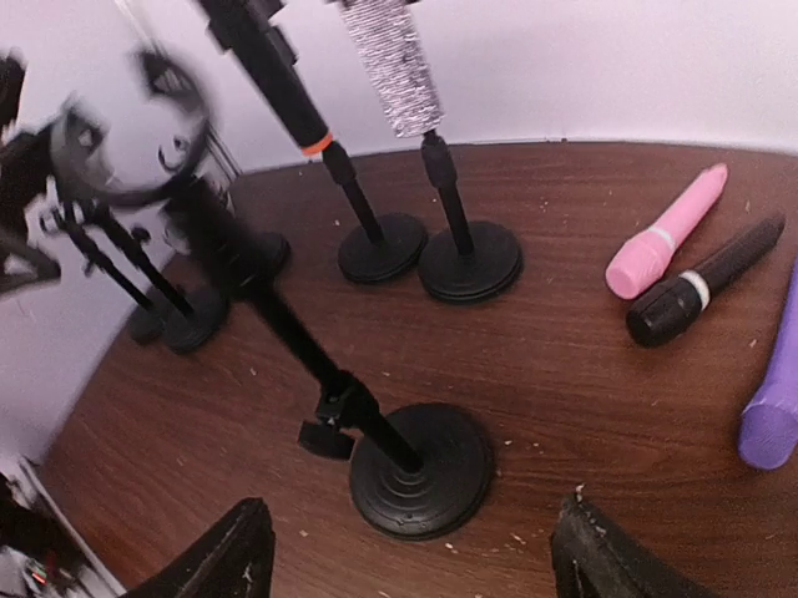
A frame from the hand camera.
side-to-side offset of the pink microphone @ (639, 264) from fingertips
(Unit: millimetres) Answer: Lining my fingers up with the pink microphone @ (639, 264) takes a sideways move of 198 mm right.
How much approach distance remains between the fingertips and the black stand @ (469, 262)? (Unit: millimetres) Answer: The approach depth from the fingertips to the black stand @ (469, 262) is about 334 mm.
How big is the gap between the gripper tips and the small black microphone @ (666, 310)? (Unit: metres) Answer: The gap from the gripper tips to the small black microphone @ (666, 310) is around 0.282 m.
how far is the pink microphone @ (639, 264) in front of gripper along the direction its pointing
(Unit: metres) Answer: To be level with the pink microphone @ (639, 264), the gripper must still advance 0.246 m.
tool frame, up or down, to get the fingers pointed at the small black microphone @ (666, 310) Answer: In the tool frame, pointing straight at the small black microphone @ (666, 310) requires the gripper to move down.
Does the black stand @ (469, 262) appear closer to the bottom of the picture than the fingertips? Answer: No.
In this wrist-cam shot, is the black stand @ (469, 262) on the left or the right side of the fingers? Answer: Horizontally, the black stand @ (469, 262) is offset from the gripper to the right.
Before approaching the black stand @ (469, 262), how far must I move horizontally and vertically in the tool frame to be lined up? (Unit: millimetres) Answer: The in-plane displacement from the gripper axis to the black stand @ (469, 262) amounts to 61 mm right and 50 mm down.
